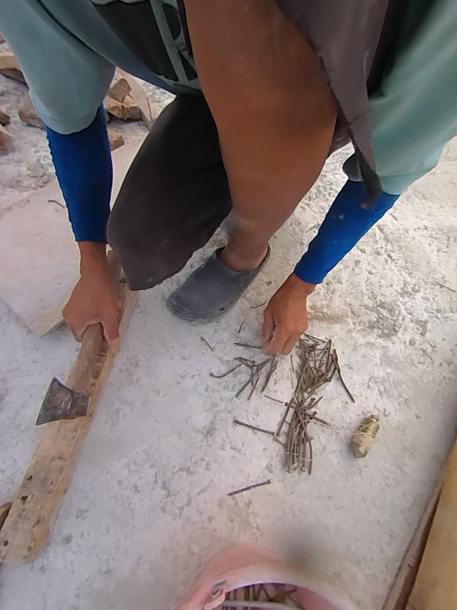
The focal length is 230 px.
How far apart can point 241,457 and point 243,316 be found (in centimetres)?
26.3

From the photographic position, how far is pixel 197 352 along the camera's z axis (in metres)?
0.474

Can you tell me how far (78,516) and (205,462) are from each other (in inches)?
8.20

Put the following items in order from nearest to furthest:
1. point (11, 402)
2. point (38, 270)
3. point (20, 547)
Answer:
1. point (20, 547)
2. point (11, 402)
3. point (38, 270)

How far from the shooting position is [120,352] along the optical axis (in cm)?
46.7

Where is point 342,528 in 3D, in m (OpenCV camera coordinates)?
(0.184, 0.358, 0.373)

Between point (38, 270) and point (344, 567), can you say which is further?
point (38, 270)

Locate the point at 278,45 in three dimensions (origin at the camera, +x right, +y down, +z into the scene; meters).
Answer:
(0.023, -0.119, 0.106)

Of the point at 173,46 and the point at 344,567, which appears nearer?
the point at 173,46

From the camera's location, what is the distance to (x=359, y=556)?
0.359 meters

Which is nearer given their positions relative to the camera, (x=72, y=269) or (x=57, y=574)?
(x=57, y=574)

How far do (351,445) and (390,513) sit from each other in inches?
4.20

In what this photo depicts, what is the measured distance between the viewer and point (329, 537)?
1.206ft

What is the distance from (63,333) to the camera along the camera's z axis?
18.83 inches

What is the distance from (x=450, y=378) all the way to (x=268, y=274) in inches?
17.13

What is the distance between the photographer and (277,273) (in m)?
0.569

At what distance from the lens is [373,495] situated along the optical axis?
39.0cm

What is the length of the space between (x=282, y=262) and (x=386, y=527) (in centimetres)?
52.1

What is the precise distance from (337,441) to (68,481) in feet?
1.500

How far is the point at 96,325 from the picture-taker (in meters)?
0.402

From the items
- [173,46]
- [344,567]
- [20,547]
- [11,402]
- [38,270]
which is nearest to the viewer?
[173,46]

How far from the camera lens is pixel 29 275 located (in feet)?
1.595

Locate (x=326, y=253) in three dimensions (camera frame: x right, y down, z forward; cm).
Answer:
(16.4, -8.6, 38.8)
